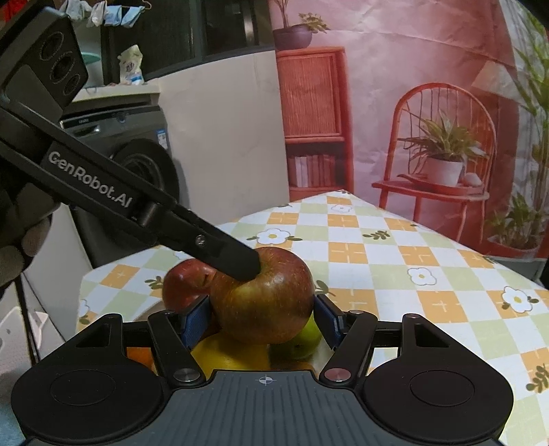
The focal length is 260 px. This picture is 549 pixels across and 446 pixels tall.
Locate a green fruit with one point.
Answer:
[302, 339]

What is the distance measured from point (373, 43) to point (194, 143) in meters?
0.919

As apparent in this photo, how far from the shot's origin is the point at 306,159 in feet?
2.513

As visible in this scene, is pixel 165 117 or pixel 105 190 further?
pixel 165 117

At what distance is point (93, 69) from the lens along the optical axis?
1088 millimetres

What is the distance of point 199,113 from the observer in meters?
1.086

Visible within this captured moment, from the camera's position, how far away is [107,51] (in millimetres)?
1103

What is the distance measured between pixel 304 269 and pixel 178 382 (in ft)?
0.311

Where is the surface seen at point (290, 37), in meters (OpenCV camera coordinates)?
(0.084, -0.607, 0.588)

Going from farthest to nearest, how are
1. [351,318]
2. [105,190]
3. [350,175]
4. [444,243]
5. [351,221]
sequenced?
[350,175]
[351,221]
[444,243]
[351,318]
[105,190]

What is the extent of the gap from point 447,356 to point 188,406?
70mm

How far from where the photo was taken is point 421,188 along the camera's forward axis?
2.316 ft

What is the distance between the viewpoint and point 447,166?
641 millimetres

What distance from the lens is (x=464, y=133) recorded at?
568mm

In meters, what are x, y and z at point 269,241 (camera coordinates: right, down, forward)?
(0.010, 0.001, 0.405)

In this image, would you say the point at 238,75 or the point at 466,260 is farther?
the point at 238,75

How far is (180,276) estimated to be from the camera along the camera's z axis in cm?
19.0

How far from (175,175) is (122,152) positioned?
13.31 inches
